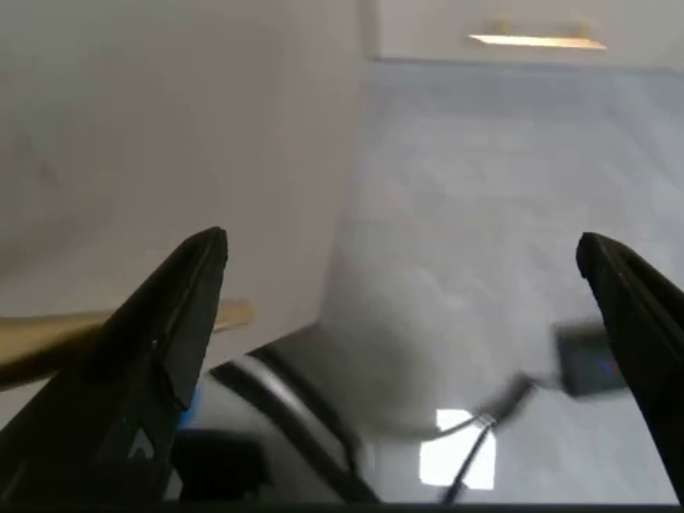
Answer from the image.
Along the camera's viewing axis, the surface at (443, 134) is 77.7 cm out.
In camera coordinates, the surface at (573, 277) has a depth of 75.3 cm.
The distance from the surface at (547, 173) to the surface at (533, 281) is 18.4 cm.
